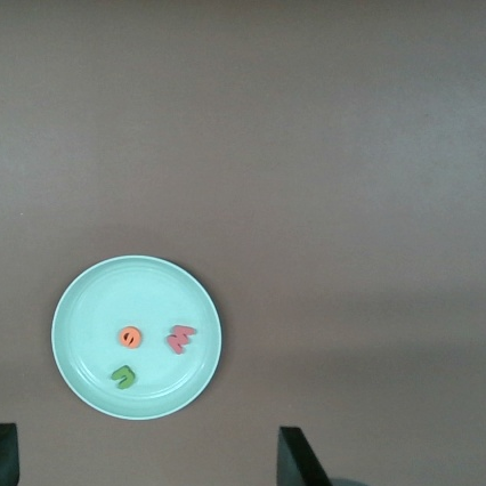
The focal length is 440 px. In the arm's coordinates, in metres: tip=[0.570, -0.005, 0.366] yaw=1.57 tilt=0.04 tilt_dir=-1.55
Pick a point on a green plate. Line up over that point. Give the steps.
Green plate: pixel (87, 365)
Spot straight below the gripper: (181, 290)
Gap right in the picture ≈ -0.116 m
Gap up in the picture ≈ -0.092 m
Picture right, in the arm's axes = (cos(yaw), sin(yaw)) = (cos(1.57), sin(1.57)) = (0.001, 1.000)
Picture up, in the arm's axes = (-sin(yaw), cos(yaw)) = (-1.000, 0.001)
Move = gap right · picture right + gap up · picture up = -0.116 · (0.001, 1.000) + (-0.092) · (-1.000, 0.001) = (0.092, -0.116) m
Goal = tip + move = (0.570, -0.005) + (0.092, -0.116) = (0.662, -0.121) m
Distance to move = √(0.092² + (-0.116)²) = 0.148 m
Lined up before moving (within 0.02 m)? 0.148 ≥ 0.02, so no
